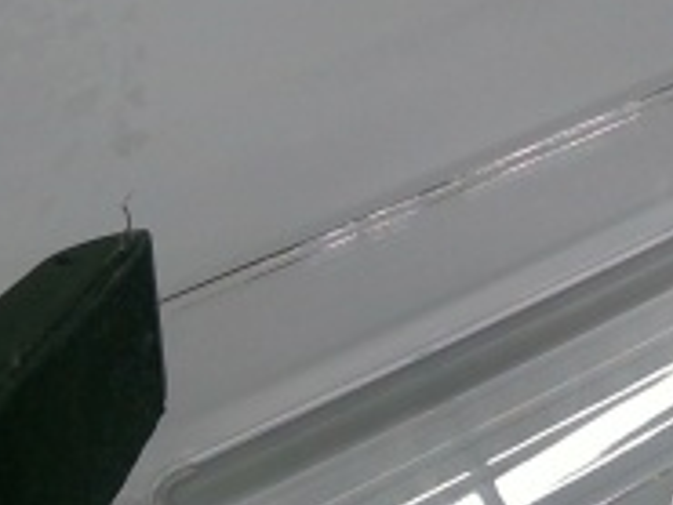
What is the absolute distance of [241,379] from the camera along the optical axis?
0.23 m

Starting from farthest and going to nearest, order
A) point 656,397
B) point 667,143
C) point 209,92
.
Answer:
point 209,92, point 667,143, point 656,397

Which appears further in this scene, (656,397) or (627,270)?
(627,270)

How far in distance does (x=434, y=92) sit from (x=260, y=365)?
0.388ft

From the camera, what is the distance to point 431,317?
0.24 meters

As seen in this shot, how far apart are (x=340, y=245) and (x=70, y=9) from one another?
165mm

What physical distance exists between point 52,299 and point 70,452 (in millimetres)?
15

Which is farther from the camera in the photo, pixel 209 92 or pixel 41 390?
pixel 209 92

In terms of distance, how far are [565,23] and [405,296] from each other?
0.13 meters

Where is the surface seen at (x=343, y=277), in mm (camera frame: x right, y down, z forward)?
(3, 8, 248)

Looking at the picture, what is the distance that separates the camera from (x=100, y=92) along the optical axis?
0.30m

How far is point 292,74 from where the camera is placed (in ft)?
0.98

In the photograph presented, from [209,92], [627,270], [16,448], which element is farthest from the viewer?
[209,92]

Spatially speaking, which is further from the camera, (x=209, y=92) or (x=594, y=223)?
(x=209, y=92)

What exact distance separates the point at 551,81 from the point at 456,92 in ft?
0.11

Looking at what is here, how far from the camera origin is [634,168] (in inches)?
10.09

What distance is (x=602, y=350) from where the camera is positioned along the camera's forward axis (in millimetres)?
224

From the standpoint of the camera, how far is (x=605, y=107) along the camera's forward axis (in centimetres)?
27.1

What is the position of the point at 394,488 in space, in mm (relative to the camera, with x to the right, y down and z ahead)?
(16, 63, 213)

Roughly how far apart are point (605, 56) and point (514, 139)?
0.05 m

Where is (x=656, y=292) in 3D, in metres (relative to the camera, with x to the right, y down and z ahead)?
(0.097, 0.012, 0.231)

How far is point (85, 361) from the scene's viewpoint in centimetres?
8.1

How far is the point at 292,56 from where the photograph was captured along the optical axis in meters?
0.30
